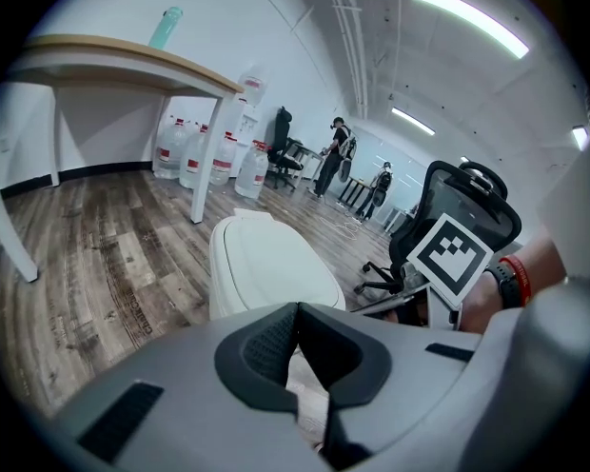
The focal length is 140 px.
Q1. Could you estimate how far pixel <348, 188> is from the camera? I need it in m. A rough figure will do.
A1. 4.8 metres

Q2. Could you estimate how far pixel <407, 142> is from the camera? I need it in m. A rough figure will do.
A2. 3.9 metres

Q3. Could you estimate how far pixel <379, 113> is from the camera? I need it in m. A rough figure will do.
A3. 4.0 metres

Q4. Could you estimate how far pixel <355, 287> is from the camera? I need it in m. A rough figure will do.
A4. 1.1 metres

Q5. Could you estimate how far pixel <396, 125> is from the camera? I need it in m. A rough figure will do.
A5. 3.9 metres

